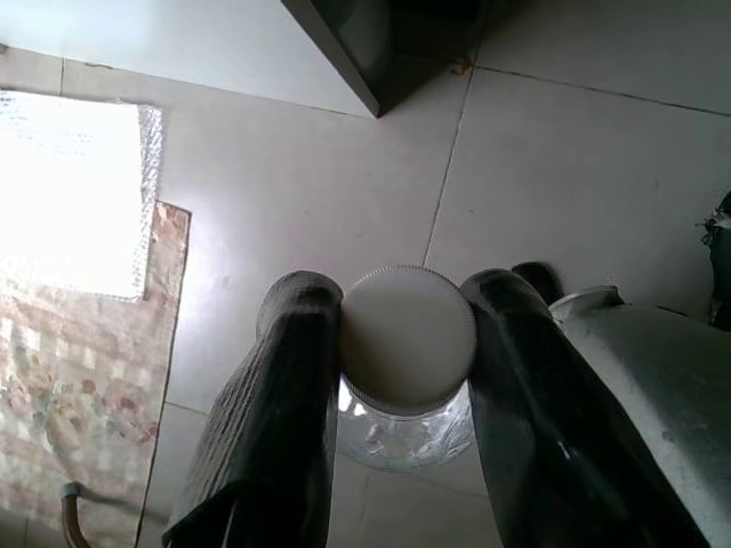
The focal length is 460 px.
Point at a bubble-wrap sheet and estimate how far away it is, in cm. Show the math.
Pixel: (80, 160)
Edge pixels: (62, 287), (83, 101)
Size in pixels = √((83 − 62)² + (287 − 101)²) = 187 px
Real size ≈ 29.0 cm
Depth = focal length × real size / size in pixels = 460 × 29.0 / 187 = 71.3 cm
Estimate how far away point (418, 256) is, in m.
0.637
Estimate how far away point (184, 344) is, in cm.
72.1
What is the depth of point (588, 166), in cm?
57.8
